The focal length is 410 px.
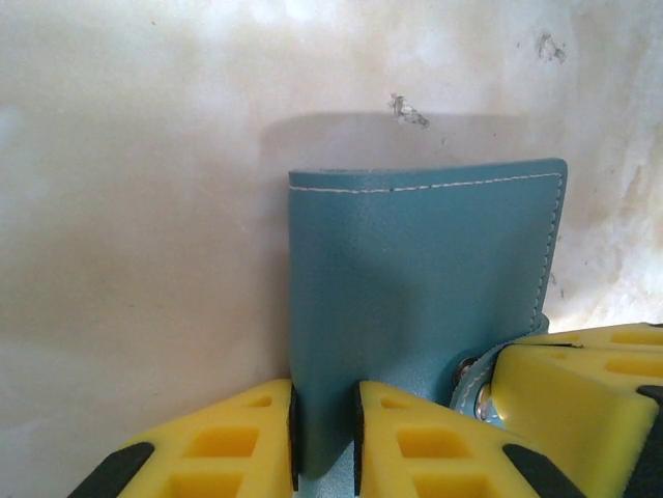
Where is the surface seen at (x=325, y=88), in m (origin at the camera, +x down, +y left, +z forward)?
(-0.033, 0.000, 0.083)

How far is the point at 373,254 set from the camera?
0.078m

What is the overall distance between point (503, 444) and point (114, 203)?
0.075 meters

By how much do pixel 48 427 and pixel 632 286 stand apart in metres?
0.206

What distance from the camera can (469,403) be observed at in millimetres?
100

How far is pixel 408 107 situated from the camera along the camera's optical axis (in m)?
0.094

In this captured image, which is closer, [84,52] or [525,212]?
[84,52]

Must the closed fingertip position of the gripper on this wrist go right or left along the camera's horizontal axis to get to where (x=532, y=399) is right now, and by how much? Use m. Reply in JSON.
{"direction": "right", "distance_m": 0.044}

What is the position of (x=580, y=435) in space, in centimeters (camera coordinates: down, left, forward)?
(3.3, -4.7, 7.4)

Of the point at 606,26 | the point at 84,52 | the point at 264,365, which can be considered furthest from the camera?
the point at 606,26

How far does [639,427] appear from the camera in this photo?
65mm

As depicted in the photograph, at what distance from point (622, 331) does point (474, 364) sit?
0.036 metres

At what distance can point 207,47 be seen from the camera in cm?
7.0

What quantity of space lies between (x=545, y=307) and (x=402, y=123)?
9.0 cm

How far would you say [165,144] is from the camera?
71 mm

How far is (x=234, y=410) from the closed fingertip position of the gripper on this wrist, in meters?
0.026

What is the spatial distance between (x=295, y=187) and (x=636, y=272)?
6.62 inches

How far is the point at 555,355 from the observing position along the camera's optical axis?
0.292 ft

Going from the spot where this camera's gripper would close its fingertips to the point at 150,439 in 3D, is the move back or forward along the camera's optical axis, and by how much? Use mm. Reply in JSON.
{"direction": "back", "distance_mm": 29}

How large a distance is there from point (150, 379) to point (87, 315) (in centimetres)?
1.7

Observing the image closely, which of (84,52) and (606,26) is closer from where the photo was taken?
(84,52)

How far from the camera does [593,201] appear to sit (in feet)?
0.464

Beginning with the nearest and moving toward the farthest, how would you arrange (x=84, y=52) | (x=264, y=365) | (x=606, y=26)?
(x=84, y=52), (x=264, y=365), (x=606, y=26)

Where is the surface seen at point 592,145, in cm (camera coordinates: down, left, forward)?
(-3.5, -8.8, 13.3)

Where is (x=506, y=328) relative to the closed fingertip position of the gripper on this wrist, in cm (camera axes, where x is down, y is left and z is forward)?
(-1.5, -4.6, 1.2)

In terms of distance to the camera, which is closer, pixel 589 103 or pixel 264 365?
pixel 264 365

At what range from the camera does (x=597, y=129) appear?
133mm
